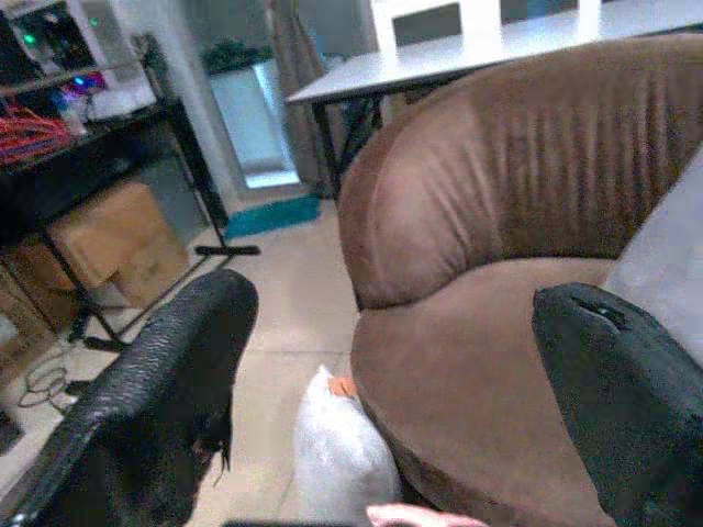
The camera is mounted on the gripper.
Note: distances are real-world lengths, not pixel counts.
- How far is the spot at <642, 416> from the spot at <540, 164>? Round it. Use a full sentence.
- The distance of the spot at <642, 416> from the spot at <540, 164> is about 85 cm.
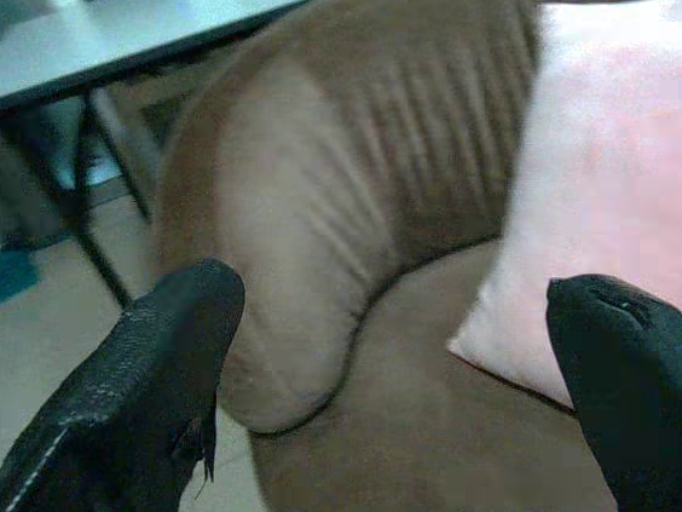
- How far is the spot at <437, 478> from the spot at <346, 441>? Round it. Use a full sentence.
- The distance of the spot at <437, 478> from the spot at <346, 441> is about 11 cm.
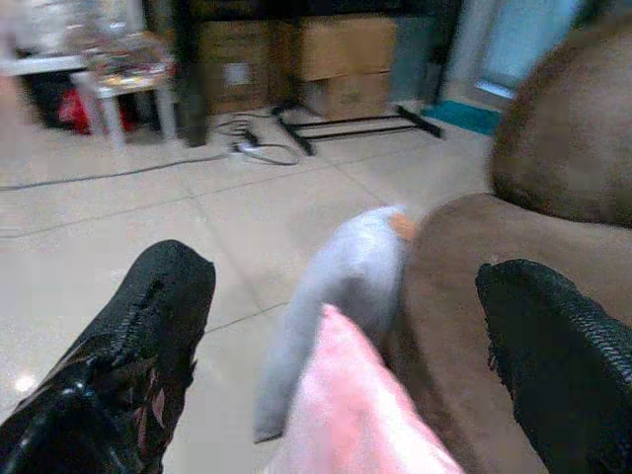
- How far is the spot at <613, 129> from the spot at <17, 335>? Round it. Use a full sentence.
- The distance of the spot at <613, 129> from the spot at <17, 335> is about 113 cm.
